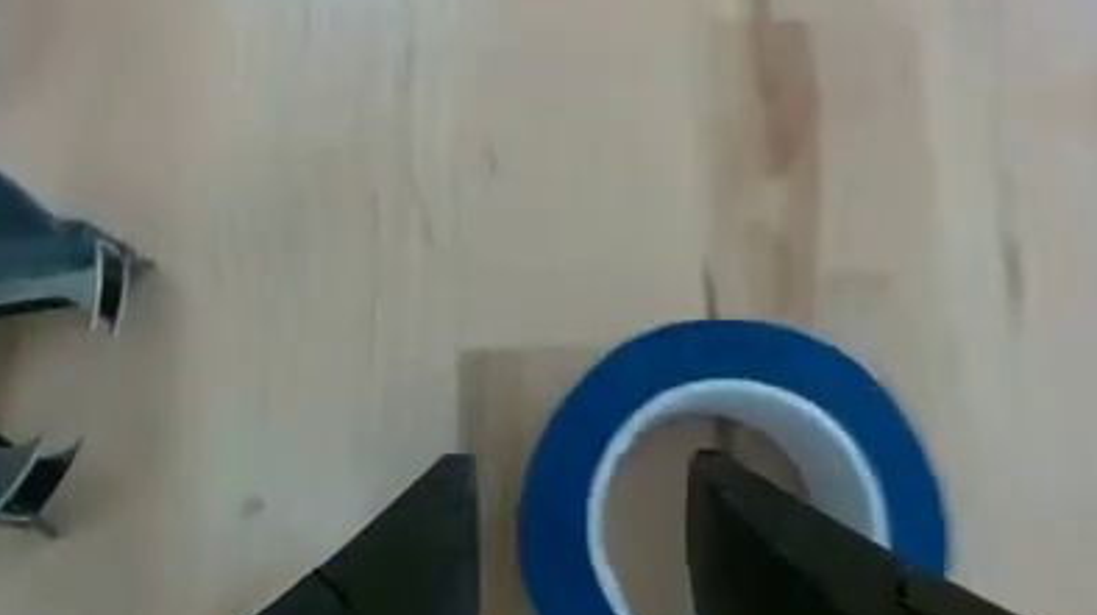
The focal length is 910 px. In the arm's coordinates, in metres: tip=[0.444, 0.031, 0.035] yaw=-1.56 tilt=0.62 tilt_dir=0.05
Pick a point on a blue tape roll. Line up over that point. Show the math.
Blue tape roll: at (577, 505)
Where the gripper would land: (591, 521)
Offset right in the image ≈ -0.002 m
Offset up in the image ≈ 0.003 m
Image right, in the arm's axes = (cos(yaw), sin(yaw)) = (cos(-1.56), sin(-1.56)) = (0.011, -1.000)
Image up, in the arm's axes = (-sin(yaw), cos(yaw)) = (1.000, 0.011)
Move = offset right × image right + offset up × image up = -0.002 × (0.011, -1.000) + 0.003 × (1.000, 0.011) = (0.003, 0.002) m
Goal = tip + move = (0.444, 0.031) + (0.003, 0.002) = (0.447, 0.033) m
Length of the move = √(0.003² + 0.002²) = 0.004 m
Already lined up (within 0.02 m)? 0.004 < 0.02, so yes
